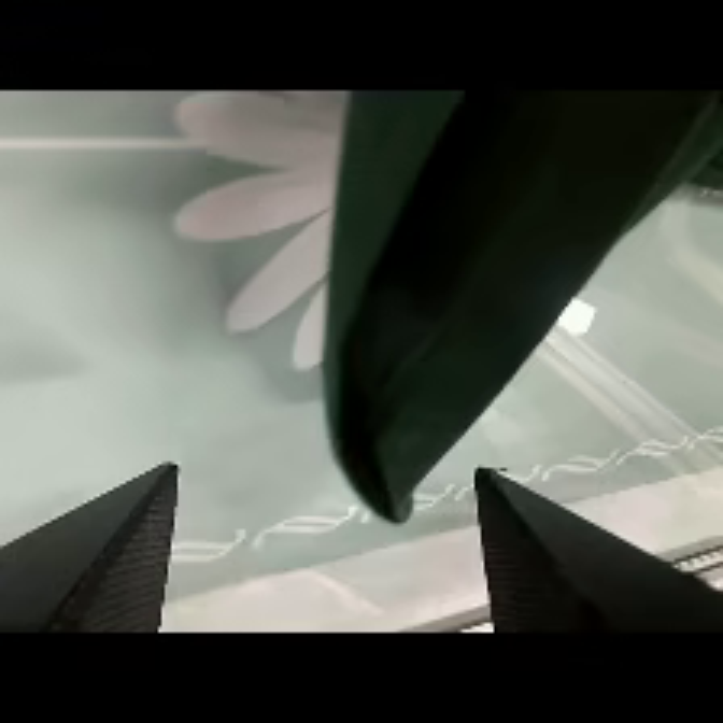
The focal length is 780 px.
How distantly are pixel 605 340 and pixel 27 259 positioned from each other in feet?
0.58

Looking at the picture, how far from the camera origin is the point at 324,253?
0.614 ft

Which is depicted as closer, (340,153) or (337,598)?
(340,153)

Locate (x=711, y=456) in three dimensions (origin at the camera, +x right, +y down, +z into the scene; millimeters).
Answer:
(157, 35, 324)

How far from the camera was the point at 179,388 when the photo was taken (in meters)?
0.19

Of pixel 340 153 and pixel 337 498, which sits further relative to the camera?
pixel 337 498

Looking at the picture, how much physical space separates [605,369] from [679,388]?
4.5cm

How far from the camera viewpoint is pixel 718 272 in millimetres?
258

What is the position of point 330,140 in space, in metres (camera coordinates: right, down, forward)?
(-0.001, -0.052, 0.171)

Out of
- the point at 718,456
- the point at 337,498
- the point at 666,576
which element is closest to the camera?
the point at 666,576

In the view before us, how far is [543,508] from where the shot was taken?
0.324ft

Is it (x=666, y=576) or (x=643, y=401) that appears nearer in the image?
(x=666, y=576)

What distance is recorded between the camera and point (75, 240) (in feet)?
0.53

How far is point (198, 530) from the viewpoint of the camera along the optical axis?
22.2 centimetres

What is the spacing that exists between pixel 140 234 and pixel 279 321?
0.139 feet

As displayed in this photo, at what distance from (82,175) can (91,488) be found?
8.3cm

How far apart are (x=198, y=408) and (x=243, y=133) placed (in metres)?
0.07

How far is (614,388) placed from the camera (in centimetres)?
26.8

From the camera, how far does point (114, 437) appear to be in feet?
0.63

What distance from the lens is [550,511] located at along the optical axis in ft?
0.32

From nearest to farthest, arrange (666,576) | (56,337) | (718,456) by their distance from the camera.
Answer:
1. (666,576)
2. (56,337)
3. (718,456)

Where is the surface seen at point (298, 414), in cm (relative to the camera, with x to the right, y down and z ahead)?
(-1.0, 1.1, 21.3)

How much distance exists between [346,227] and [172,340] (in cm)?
4.9
